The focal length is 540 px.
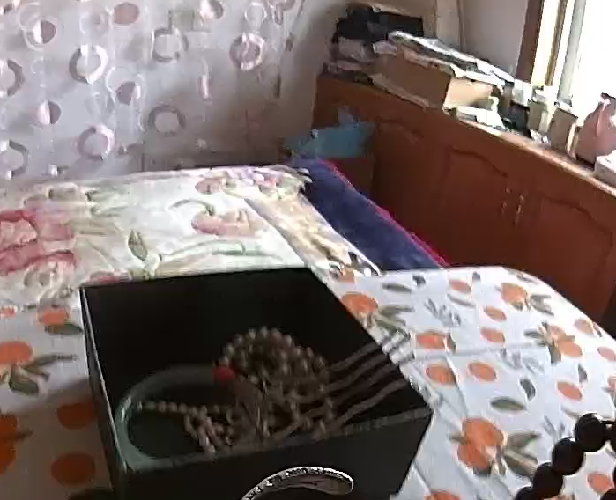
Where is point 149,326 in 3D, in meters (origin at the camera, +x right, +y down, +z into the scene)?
(-0.082, 0.038, 0.272)

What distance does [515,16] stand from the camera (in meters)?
1.88

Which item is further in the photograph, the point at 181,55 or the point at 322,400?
the point at 181,55

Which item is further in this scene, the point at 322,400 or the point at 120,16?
the point at 120,16

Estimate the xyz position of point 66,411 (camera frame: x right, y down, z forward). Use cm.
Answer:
(-12.4, 7.9, 24.9)

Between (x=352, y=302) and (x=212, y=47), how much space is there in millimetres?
1890

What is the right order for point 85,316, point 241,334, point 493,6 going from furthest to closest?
point 493,6 → point 241,334 → point 85,316

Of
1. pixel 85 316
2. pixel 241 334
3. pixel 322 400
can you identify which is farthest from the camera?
pixel 241 334

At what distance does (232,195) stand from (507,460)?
112.1 cm

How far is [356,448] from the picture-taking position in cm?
19.7

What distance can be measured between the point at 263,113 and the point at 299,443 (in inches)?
85.36

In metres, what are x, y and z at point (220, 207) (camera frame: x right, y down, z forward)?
(-0.198, -0.102, 1.249)

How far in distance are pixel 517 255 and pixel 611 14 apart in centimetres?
106.8

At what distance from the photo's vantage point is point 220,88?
6.942 feet

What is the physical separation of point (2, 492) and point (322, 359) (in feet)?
0.58

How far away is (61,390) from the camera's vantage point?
0.26 metres

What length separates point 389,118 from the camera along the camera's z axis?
198.0 cm

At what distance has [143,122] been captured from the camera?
2.05 m

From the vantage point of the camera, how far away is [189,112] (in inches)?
82.95

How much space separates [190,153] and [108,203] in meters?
1.02

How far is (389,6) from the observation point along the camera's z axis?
7.324 feet

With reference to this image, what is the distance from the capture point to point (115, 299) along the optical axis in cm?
26.1

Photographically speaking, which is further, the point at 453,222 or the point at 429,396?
the point at 453,222
